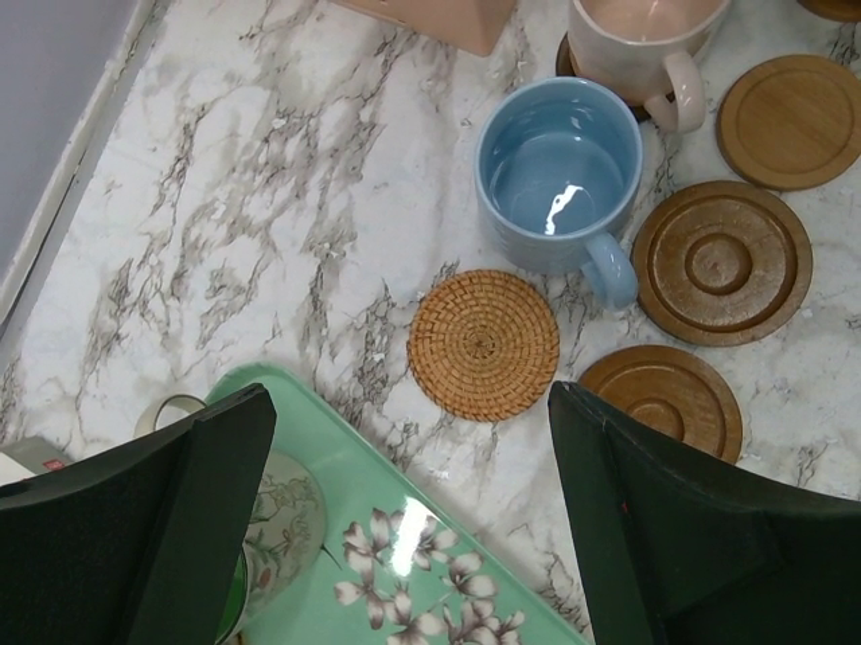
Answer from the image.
Prompt: Estimate the distance that separates the round woven rattan coaster located at <482, 348> and the ribbed light blue ceramic mug located at <560, 147>. [cm]
Response: 14.5 centimeters.

Prompt: how wide the round woven rattan coaster located at <482, 348> is (cm)?
Response: 10.5 centimeters.

Prompt: Which lies at a shorter distance from the camera: the mint-green floral tray or the pale pink glossy ceramic mug located at <641, 47>?
Response: The pale pink glossy ceramic mug.

Prompt: Quick one: depth of the ribbed light blue ceramic mug located at <560, 147> (cm)?
Response: 34.8 centimeters.

